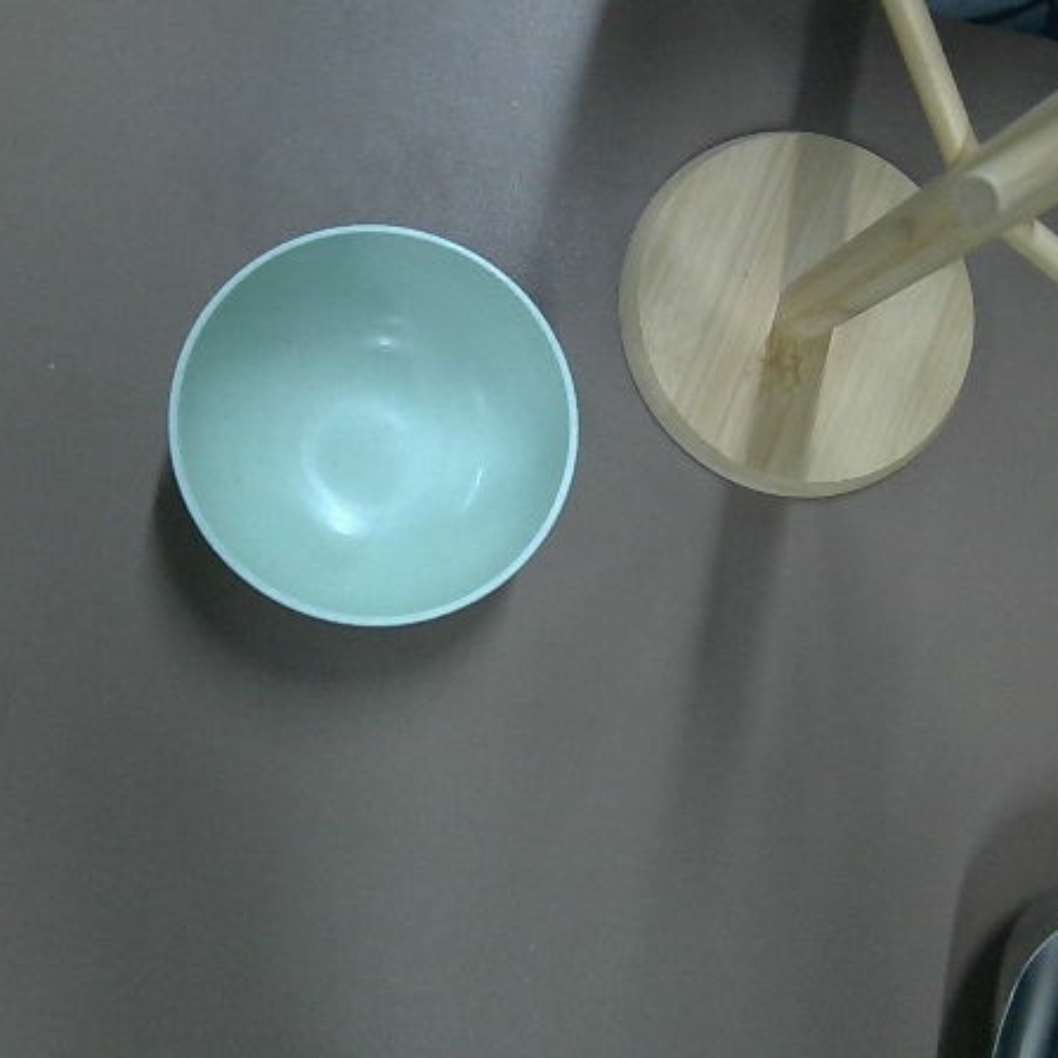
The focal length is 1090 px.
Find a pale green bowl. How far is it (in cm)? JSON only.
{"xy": [374, 421], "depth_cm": 40.9}
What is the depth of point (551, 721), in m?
0.41
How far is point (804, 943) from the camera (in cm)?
41.9
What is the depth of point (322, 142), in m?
0.42
